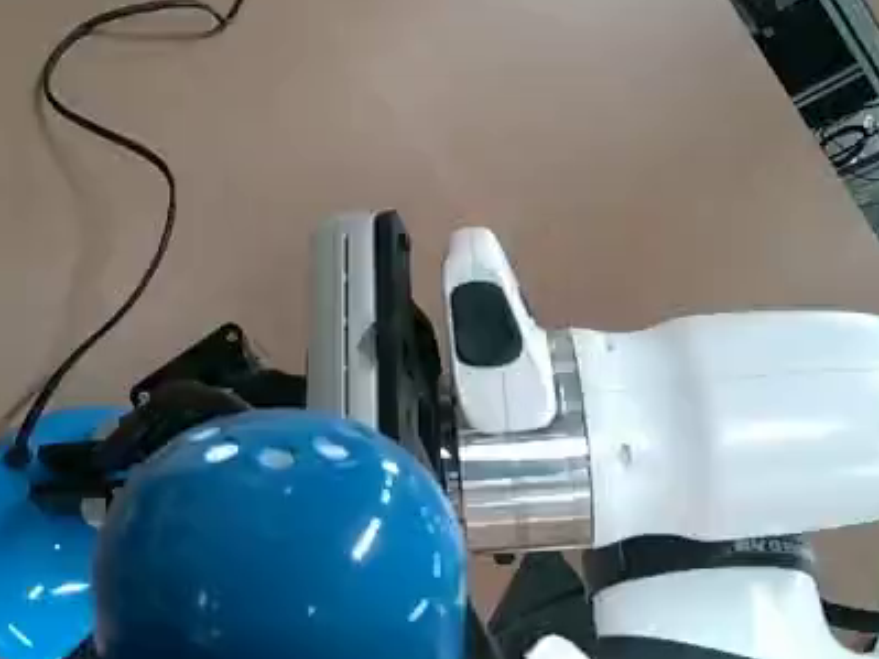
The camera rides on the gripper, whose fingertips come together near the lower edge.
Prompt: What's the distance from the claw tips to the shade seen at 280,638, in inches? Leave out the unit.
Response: 2.0

